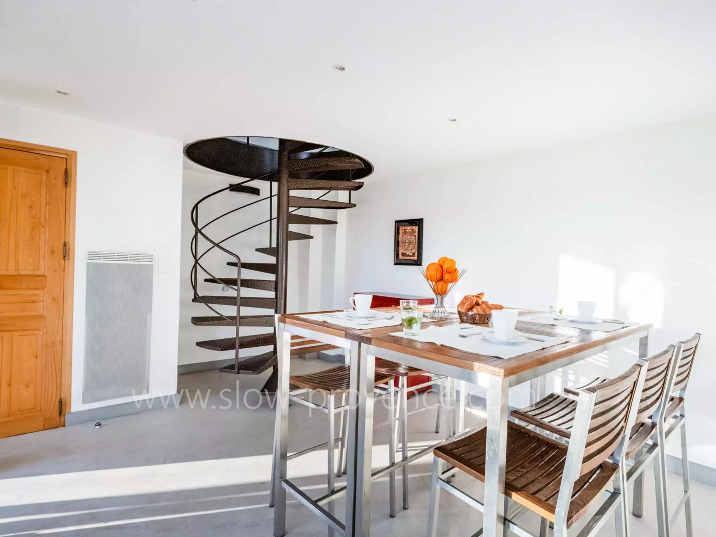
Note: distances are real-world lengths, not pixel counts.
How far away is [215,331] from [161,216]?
1.81 m

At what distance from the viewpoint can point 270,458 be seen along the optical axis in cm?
279

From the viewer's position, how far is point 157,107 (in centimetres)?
290

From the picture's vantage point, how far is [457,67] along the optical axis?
216 centimetres

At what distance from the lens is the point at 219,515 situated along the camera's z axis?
2.13 metres

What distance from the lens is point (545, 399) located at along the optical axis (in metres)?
1.94

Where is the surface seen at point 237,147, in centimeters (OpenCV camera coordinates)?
(-125, -125, 418)

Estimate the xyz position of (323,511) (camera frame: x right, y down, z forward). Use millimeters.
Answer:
(-145, 1019, 1690)

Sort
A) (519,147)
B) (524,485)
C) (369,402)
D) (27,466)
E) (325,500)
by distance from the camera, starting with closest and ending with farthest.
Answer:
(524,485) < (369,402) < (325,500) < (27,466) < (519,147)

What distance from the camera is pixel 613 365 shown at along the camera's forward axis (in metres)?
3.10

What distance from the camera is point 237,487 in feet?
7.87

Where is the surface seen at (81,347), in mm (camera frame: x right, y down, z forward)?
(-2255, 643, 3321)

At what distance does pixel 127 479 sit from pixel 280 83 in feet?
8.41

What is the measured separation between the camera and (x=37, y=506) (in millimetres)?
2180

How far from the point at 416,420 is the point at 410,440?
40cm

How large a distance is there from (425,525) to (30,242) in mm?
3408

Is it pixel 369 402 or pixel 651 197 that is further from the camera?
pixel 651 197

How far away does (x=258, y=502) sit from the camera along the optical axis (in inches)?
88.8

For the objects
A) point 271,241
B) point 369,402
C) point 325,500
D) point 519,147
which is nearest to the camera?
point 369,402

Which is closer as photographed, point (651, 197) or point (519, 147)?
point (651, 197)

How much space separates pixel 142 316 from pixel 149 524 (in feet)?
6.45

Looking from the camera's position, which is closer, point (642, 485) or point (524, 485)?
point (524, 485)

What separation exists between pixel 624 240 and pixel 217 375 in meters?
4.30
